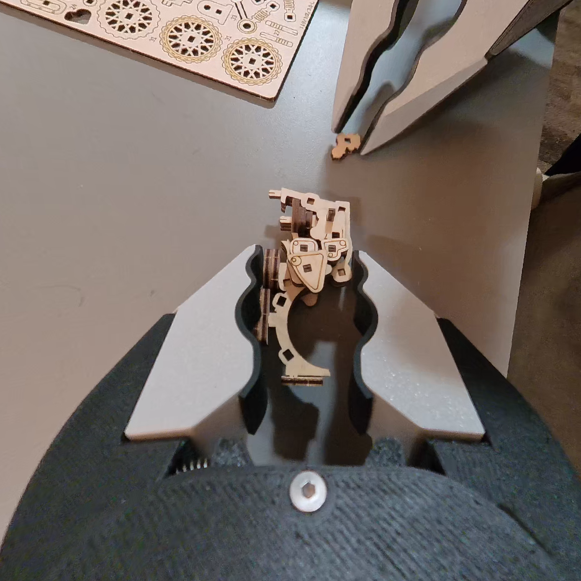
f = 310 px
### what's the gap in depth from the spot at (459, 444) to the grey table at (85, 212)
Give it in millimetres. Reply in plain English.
Relative to the spot at (459, 444), the grey table at (85, 212) is further back by 96mm.

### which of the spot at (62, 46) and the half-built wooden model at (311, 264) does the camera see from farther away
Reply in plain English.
Of the spot at (62, 46) and the half-built wooden model at (311, 264), the more remote from the camera is the spot at (62, 46).

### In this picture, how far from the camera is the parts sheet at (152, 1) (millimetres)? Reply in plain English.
Relative to the camera, the parts sheet at (152, 1) sits at a depth of 181mm.

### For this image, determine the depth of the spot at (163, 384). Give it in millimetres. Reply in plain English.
The estimated depth of the spot at (163, 384) from the camera is 75mm.

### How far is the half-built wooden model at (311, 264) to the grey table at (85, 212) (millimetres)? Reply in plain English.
distance from the half-built wooden model at (311, 264) to the grey table at (85, 212) is roughly 115mm

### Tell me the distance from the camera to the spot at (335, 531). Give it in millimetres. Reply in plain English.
The spot at (335, 531) appears at a camera distance of 47mm.

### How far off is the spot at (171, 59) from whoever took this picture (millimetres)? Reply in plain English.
The scene depth at the spot at (171, 59) is 174mm.

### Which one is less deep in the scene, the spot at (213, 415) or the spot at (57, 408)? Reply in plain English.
From the camera's viewpoint, the closer of the spot at (213, 415) and the spot at (57, 408) is the spot at (213, 415).

